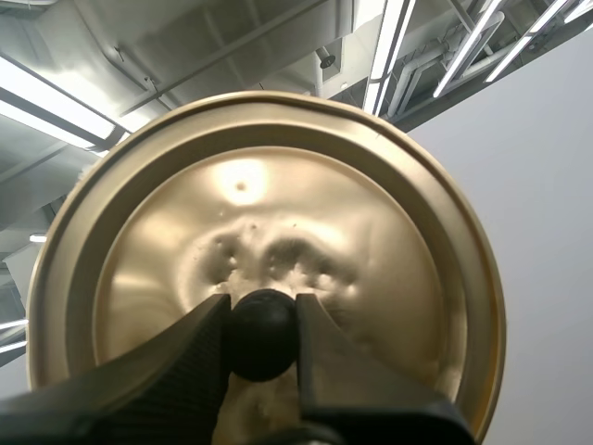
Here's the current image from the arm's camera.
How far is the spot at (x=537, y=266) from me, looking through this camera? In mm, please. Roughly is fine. roughly 507 mm
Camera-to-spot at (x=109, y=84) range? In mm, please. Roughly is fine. roughly 2017 mm
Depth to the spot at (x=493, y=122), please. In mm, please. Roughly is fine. roughly 584 mm
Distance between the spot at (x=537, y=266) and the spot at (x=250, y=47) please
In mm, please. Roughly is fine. roughly 2042 mm
